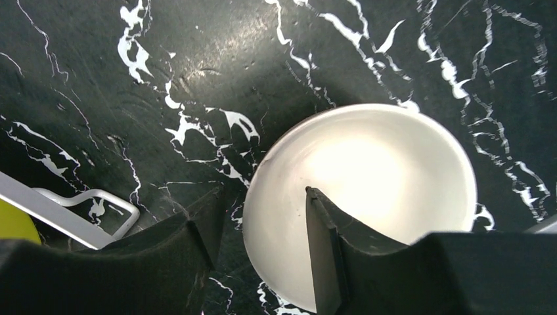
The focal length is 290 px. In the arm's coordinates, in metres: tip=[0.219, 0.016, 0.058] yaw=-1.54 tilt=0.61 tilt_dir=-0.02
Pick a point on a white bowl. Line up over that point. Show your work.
White bowl: pixel (370, 152)
Spot straight below the gripper: (263, 194)
Error right in the picture ≈ 0.065 m
Error up in the picture ≈ 0.016 m
Picture right, in the arm's axes = (cos(yaw), sin(yaw)) = (cos(-1.54), sin(-1.54)) = (0.031, -1.000)
Picture up, in the arm's axes = (-sin(yaw), cos(yaw)) = (1.000, 0.031)
Move = error right * picture right + error up * picture up = 0.065 * (0.031, -1.000) + 0.016 * (1.000, 0.031) = (0.018, -0.065) m
Target = tip + move = (0.219, 0.016) + (0.018, -0.065) = (0.237, -0.049) m
Length of the move = sqrt(0.018^2 + (-0.065)^2) = 0.067 m
Lined up before moving (within 0.02 m)? 0.067 >= 0.02, so no
